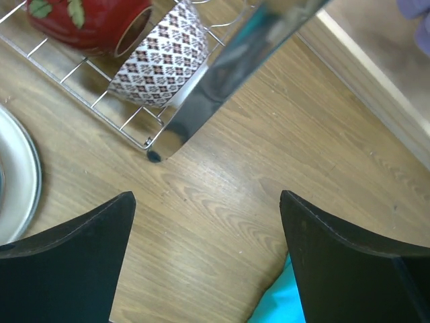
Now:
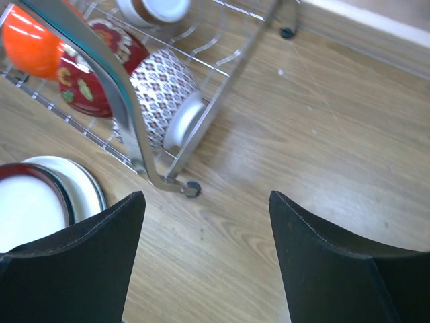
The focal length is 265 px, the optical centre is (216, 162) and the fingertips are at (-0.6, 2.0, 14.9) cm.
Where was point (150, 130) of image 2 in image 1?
[157, 94]
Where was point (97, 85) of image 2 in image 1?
[97, 8]
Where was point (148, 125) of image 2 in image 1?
[158, 88]
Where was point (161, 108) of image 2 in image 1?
[177, 74]
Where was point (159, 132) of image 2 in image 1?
[166, 96]
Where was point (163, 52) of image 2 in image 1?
[187, 4]
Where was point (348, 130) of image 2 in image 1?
[298, 118]
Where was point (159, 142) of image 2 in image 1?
[160, 104]
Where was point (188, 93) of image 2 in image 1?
[203, 60]
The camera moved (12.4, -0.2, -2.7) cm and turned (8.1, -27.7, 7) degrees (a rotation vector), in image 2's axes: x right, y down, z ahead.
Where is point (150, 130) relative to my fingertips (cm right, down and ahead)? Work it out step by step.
Same point in image 1: (157, 94)
Lens distortion: small
With the camera's turn undone = (157, 94) rotated by (-8.1, 27.7, -7) degrees = (282, 133)
Disparity in x = 282 - 150 = 132 px
Pixels from centre = 282 - 216 = 66 px
Depth = (focal length * move right - pixels from centre * move ahead) / disparity = (265 * 12.4 - 66 * (-2.7)) / 132 = (3286 - (-178.2)) / 132 = 3464.2 / 132 = 26.2 cm
Right of the camera = (x - centre x) * depth / focal length = (150 - 216) * 26.2 / 265 = -6.5 cm
Down from the camera = (y - centre y) * depth / focal length = (130 - 162) * 26.2 / 265 = -3.2 cm
From the fingertips = (right, down, depth) - fingertips = (-6.5, -3.2, 26.2) - (-0.6, 2.0, 14.9) = (-5.9, -5.2, 11.3) cm
Would the fingertips close on that exact spot? no
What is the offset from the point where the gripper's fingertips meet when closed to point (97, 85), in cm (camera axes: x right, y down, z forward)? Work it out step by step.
Same point in image 1: (97, 8)
Lens distortion: small
With the camera's turn undone = (97, 8) rotated by (-8.1, 27.7, -7) degrees = (222, 72)
Disparity in x = 222 - 97 = 125 px
Pixels from centre = 222 - 216 = 6 px
Depth = (focal length * move right - pixels from centre * move ahead) / disparity = (265 * 12.4 - 6 * (-2.7)) / 125 = (3286 - (-16.2)) / 125 = 3302.2 / 125 = 26.4 cm
Right of the camera = (x - centre x) * depth / focal length = (97 - 216) * 26.4 / 265 = -11.9 cm
Down from the camera = (y - centre y) * depth / focal length = (85 - 162) * 26.4 / 265 = -7.7 cm
From the fingertips = (right, down, depth) - fingertips = (-11.9, -7.7, 26.4) - (-0.6, 2.0, 14.9) = (-11.3, -9.7, 11.5) cm
Would the fingertips close on that exact spot? no
